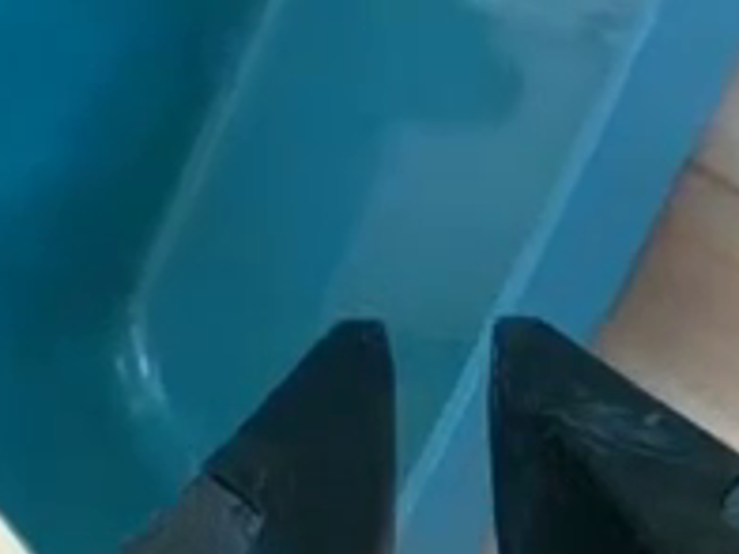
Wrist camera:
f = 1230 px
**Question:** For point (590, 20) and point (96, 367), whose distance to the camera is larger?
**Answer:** point (96, 367)

